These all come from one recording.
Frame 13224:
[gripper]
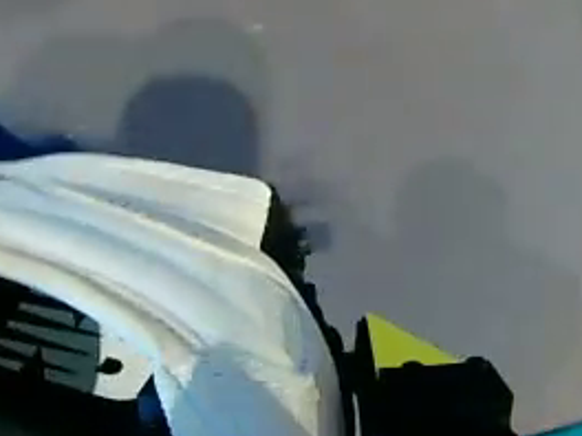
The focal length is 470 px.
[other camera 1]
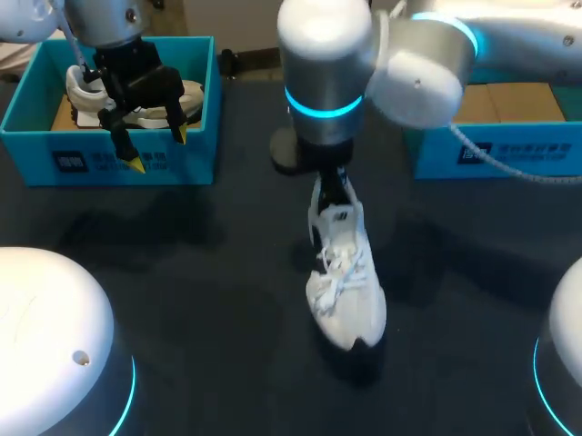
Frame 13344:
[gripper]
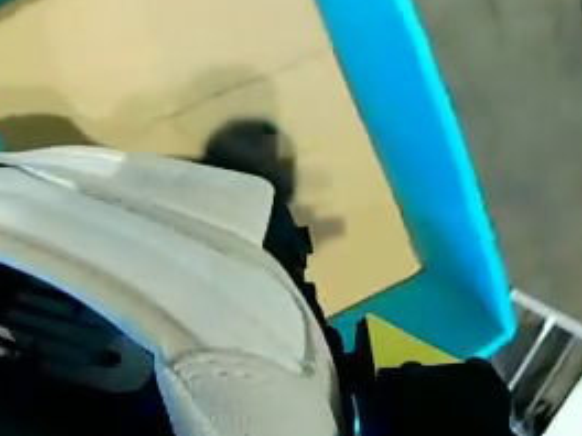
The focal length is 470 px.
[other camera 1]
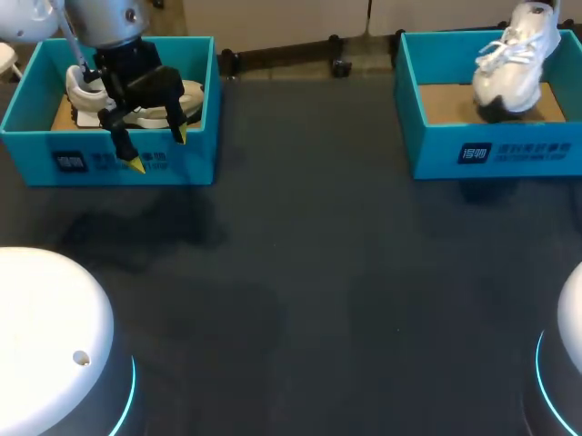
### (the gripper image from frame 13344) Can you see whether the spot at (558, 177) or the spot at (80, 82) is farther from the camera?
My answer is the spot at (558, 177).

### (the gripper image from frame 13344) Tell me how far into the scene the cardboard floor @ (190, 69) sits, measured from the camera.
Somewhere near 33.5 centimeters.

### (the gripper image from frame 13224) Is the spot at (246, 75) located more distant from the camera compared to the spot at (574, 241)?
no

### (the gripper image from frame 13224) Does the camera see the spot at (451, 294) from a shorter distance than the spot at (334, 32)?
no

